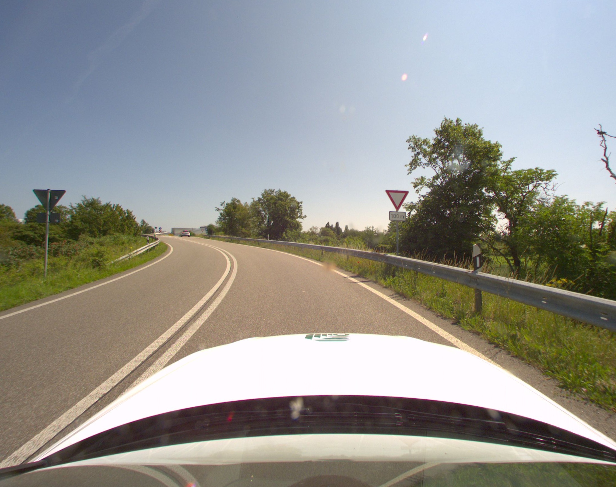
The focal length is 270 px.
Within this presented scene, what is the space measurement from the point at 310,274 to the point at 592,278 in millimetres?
7639

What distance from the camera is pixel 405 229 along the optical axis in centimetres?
1271

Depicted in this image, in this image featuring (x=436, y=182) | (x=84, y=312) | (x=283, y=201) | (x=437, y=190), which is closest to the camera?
(x=84, y=312)

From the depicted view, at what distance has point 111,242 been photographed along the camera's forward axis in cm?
2582

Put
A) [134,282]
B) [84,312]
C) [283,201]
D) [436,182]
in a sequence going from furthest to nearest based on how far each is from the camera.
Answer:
[283,201] > [436,182] > [134,282] > [84,312]

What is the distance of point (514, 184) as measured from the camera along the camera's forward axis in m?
8.51

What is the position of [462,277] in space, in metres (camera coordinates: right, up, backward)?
(2.98, -0.64, -5.07)

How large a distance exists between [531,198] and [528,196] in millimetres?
292

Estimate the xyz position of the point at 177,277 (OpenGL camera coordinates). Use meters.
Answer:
(-4.66, -1.19, -10.14)

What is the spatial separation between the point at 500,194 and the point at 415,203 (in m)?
4.01

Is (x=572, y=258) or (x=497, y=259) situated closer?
(x=572, y=258)

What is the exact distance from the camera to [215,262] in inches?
582

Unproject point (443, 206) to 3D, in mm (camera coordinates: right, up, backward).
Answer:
(5430, 1445, -10431)

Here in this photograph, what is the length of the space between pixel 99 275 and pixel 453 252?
13.1 meters

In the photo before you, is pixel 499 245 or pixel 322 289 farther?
pixel 499 245

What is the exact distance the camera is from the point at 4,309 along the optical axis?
6.35m

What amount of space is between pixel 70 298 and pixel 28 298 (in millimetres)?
843

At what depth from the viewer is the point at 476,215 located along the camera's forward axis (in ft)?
33.7

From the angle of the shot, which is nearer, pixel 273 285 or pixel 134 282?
pixel 273 285

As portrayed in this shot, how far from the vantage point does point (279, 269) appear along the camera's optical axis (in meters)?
11.5

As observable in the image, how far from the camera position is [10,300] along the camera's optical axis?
6.78 meters

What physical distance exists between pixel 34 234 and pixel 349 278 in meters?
43.8

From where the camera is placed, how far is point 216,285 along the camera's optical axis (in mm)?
8312
